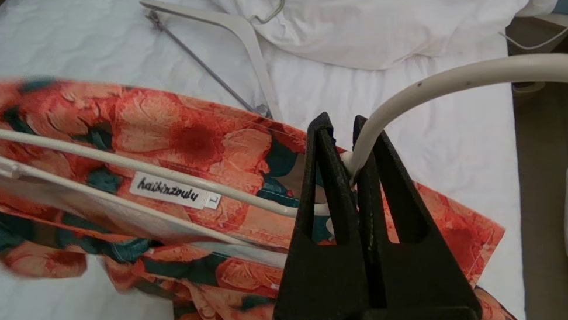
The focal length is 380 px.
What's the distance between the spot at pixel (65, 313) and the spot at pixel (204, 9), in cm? 67.1 cm
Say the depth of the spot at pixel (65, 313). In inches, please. 22.8 in
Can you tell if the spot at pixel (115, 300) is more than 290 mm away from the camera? yes
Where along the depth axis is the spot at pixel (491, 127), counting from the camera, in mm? 824 mm
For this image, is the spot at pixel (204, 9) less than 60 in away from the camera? yes
